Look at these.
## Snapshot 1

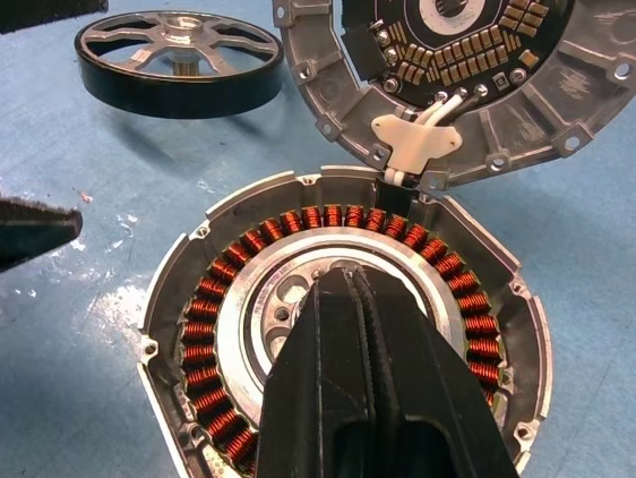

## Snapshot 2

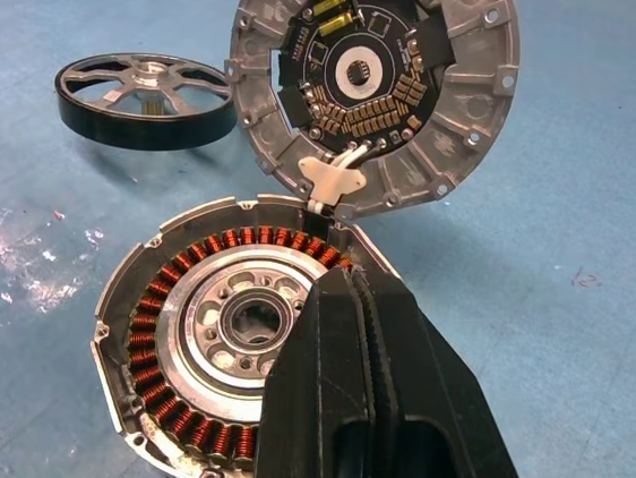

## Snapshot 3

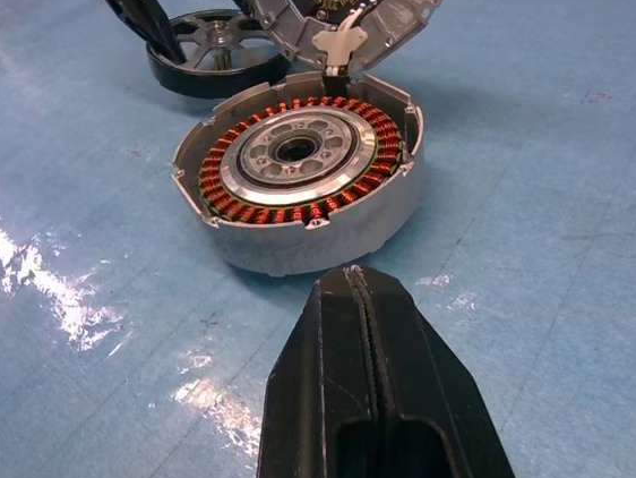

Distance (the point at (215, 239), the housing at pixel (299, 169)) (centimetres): 4
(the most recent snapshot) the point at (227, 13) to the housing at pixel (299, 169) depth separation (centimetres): 12
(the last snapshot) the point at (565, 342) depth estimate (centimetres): 13
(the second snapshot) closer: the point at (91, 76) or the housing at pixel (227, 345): housing at pixel (227, 345)
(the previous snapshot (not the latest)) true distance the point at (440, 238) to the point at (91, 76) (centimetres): 18
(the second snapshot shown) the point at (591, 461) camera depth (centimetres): 15
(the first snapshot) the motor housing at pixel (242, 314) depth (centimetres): 11
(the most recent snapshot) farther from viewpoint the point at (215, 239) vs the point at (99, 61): point at (99, 61)
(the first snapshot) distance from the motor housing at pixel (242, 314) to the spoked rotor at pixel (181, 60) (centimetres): 12
